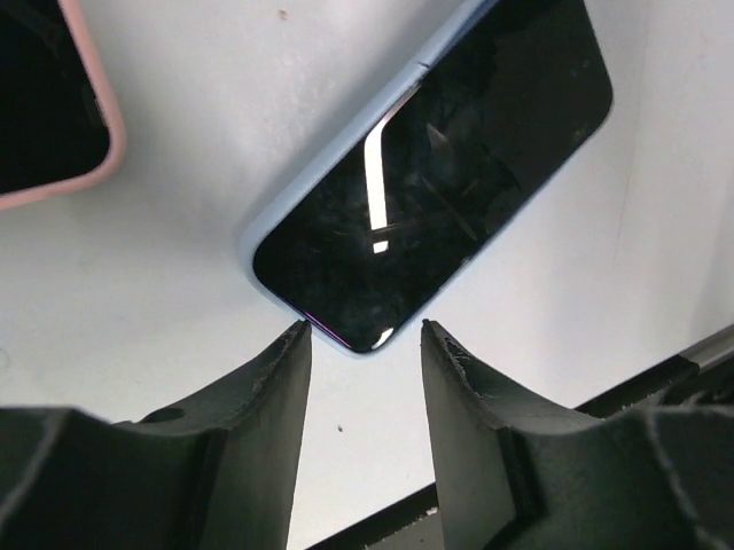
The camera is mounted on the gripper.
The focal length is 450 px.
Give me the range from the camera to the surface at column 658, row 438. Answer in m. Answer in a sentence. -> The range from the camera to the surface at column 658, row 438 is 0.033 meters.
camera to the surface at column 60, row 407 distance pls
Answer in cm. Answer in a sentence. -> The z-distance from the camera to the surface at column 60, row 407 is 3.6 centimeters.
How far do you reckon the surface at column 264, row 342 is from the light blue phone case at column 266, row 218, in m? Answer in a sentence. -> distance from the surface at column 264, row 342 to the light blue phone case at column 266, row 218 is roughly 0.050 meters
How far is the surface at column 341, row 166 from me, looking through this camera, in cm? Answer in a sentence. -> From the lens, the surface at column 341, row 166 is about 14.9 centimeters away.
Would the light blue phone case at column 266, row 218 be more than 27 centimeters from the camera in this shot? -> no
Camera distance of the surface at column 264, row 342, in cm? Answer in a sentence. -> The camera sees the surface at column 264, row 342 at a depth of 17.3 centimeters.
